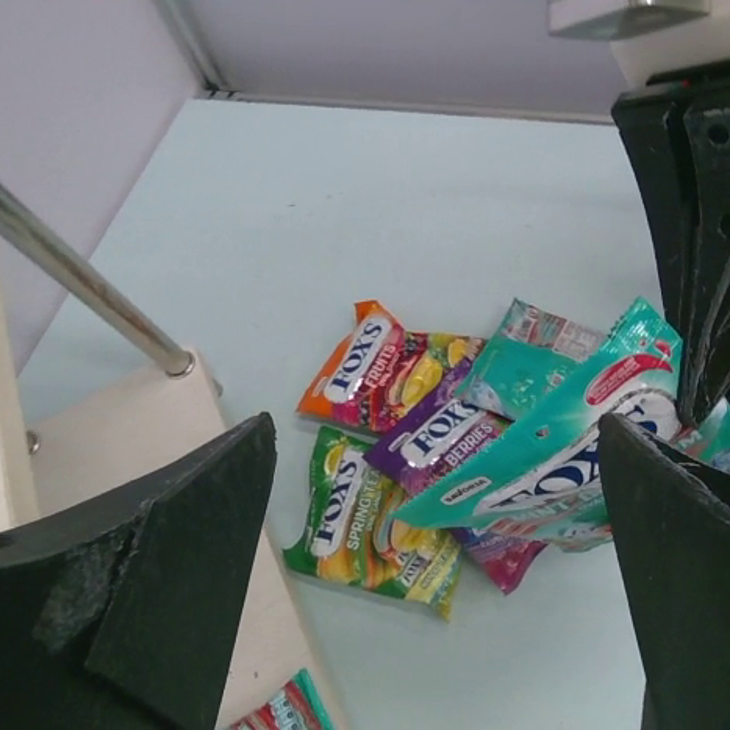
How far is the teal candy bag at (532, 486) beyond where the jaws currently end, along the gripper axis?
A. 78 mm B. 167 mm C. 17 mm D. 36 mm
D.
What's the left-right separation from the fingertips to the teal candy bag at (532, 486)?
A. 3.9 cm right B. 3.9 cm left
A.
